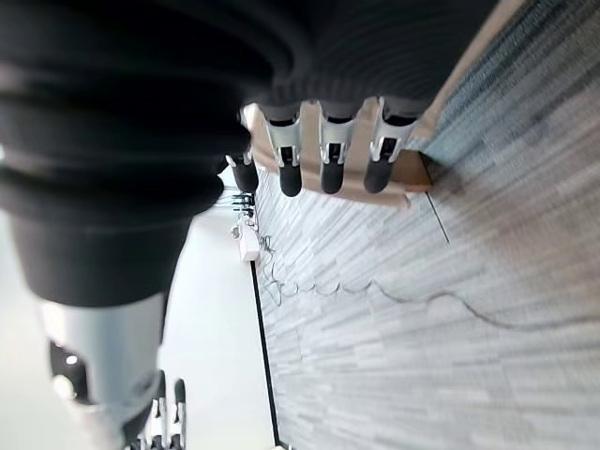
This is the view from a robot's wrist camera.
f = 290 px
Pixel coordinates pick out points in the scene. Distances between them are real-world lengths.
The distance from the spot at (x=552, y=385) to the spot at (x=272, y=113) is 76.5 cm.
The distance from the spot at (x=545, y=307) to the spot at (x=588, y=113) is 35.5 cm.
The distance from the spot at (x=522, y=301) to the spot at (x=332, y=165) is 67.0 cm.
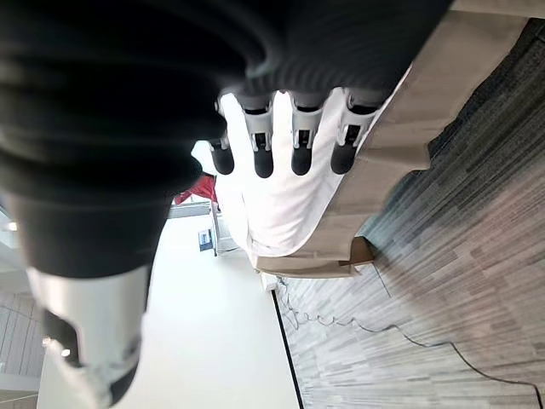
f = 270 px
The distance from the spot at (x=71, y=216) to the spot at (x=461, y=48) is 49.9 cm.
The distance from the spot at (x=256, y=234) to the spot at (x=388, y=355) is 86.0 cm.
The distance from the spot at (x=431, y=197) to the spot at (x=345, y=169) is 82.7 cm.
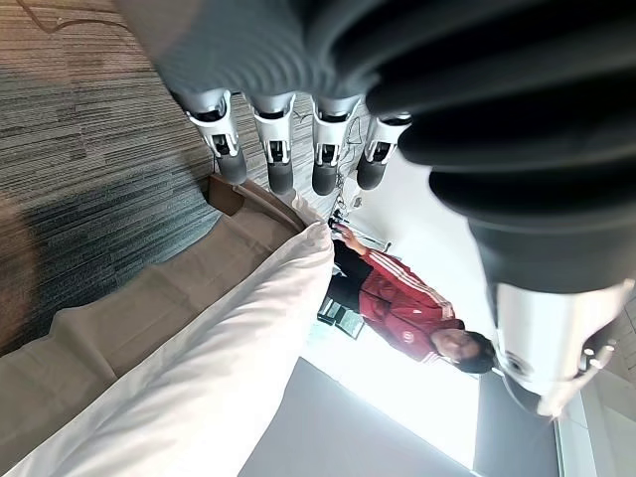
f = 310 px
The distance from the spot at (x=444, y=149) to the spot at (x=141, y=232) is 103.8 cm.
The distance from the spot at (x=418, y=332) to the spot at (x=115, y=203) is 130.6 cm.
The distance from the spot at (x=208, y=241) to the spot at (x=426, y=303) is 106.8 cm.
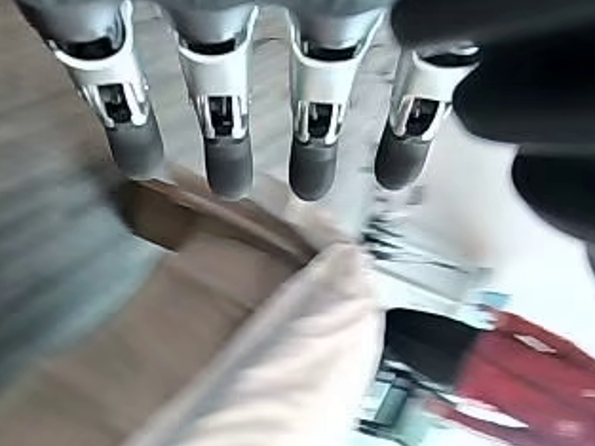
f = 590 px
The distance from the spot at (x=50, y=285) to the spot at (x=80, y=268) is 6.9 cm.
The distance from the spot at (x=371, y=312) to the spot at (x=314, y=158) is 78.4 cm.
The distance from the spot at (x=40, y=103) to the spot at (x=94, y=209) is 21.3 cm.
